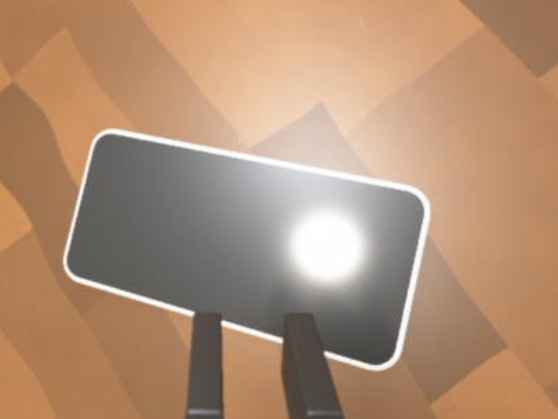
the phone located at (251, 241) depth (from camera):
20.5 cm
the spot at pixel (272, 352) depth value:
20.9 cm
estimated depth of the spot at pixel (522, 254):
20.0 cm
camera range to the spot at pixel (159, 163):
21.3 cm
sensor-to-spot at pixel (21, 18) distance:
23.7 cm
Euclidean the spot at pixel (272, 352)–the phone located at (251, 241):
4.6 cm
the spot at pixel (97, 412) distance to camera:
21.7 cm
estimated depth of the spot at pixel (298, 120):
21.5 cm
